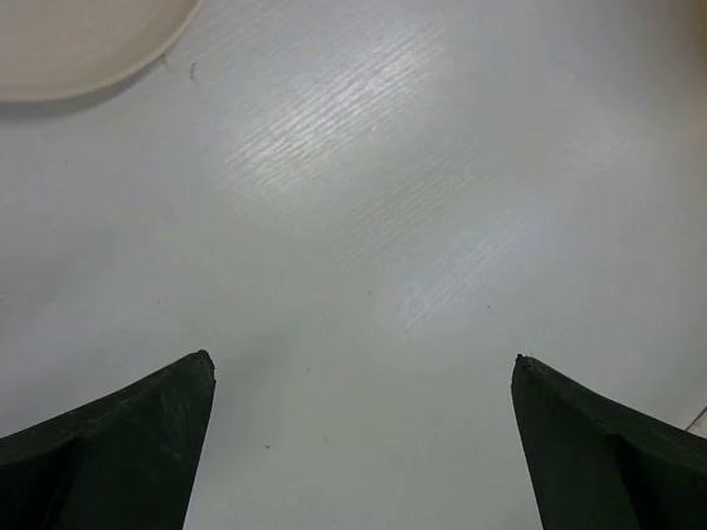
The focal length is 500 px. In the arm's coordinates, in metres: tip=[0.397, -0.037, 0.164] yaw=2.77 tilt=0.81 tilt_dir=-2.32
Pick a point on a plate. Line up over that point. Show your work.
Plate: at (42, 50)
Going straight down, the gripper lands at: (281, 306)
Error right in the image ≈ -0.106 m
Error up in the image ≈ 0.125 m
Image right, in the arm's axes = (cos(yaw), sin(yaw)) = (cos(2.77), sin(2.77)) = (-0.932, 0.363)
Image up, in the arm's axes = (-sin(yaw), cos(yaw)) = (-0.363, -0.932)
Move = error right × image right + error up × image up = -0.106 × (-0.932, 0.363) + 0.125 × (-0.363, -0.932) = (0.053, -0.155) m
Target = tip + move = (0.397, -0.037) + (0.053, -0.155) = (0.450, -0.192) m
Distance to move = √(0.053² + (-0.155)²) = 0.164 m
Lined up before the move (within 0.02 m)? 0.164 ≥ 0.02, so no
